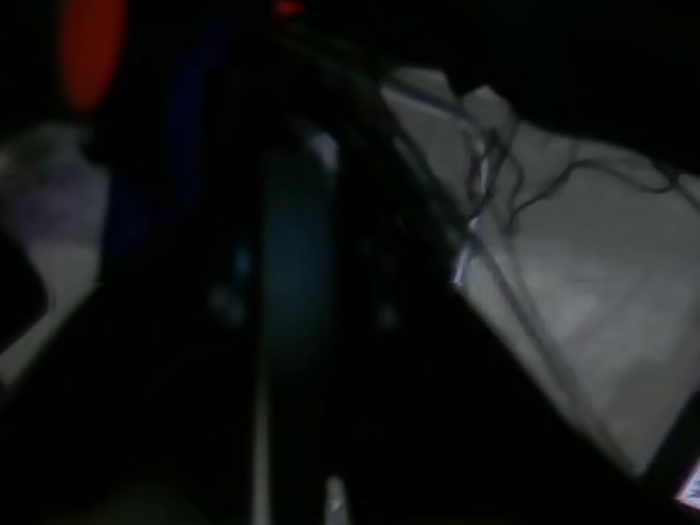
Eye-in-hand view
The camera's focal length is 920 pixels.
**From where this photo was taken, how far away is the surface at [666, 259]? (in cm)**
92.7 centimeters

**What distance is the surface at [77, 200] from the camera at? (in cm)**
97.1 centimeters

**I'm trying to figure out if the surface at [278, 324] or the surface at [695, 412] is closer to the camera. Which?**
the surface at [278, 324]

